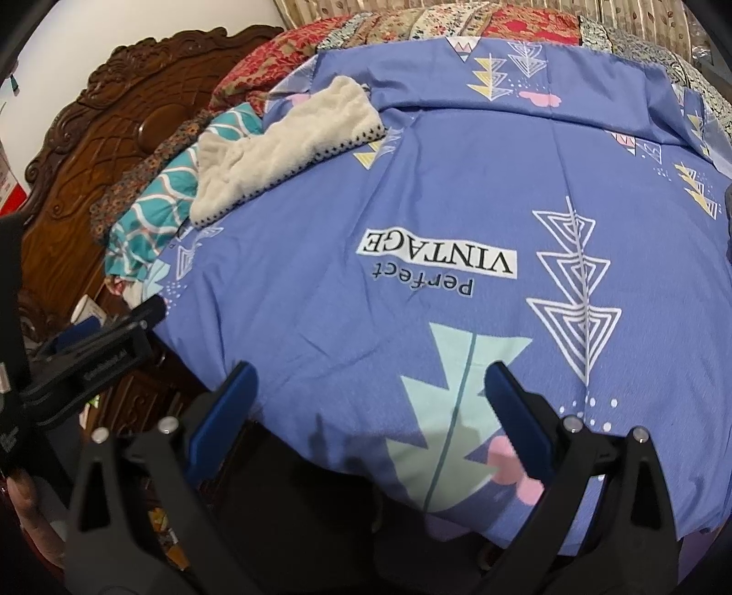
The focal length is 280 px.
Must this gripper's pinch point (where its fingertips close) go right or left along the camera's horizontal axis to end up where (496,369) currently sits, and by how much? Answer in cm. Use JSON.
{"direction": "right", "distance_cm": 4.9}

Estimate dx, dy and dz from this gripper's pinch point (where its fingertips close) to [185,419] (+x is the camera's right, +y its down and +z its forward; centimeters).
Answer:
(-6.1, 0.6, -5.8)

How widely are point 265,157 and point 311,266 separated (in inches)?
12.82

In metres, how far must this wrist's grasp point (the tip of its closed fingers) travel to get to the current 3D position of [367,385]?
0.095

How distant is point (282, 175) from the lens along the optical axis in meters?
0.473

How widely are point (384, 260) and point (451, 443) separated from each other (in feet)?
0.585

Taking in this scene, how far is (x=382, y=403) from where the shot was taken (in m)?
0.205

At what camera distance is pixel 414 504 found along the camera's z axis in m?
0.162

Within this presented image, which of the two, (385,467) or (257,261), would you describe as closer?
(385,467)

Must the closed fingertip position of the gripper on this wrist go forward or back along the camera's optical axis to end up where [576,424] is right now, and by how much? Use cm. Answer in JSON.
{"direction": "back", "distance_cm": 6.7}

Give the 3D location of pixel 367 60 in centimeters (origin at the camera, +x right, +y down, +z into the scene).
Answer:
(-0.6, -56.3, 52.2)

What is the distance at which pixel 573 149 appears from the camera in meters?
0.309

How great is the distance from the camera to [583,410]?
5.89 inches

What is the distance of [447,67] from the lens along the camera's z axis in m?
0.447

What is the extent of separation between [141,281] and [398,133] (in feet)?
1.983

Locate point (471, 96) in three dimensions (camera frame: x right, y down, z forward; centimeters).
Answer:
(19.6, -37.4, 42.5)

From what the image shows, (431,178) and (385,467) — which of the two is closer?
(385,467)

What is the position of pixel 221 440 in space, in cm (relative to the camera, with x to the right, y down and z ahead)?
(-5.1, 5.1, 7.8)

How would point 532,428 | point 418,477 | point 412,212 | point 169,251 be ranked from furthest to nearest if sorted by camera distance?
point 169,251
point 412,212
point 418,477
point 532,428

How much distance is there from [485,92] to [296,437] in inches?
24.51

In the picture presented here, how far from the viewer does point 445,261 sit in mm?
267

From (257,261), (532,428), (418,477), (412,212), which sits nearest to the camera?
(532,428)

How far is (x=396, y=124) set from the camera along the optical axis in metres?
0.474

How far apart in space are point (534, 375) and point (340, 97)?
596 mm

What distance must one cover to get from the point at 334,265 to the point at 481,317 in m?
0.157

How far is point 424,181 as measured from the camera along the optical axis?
1.126ft

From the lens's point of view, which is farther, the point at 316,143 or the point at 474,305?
the point at 316,143
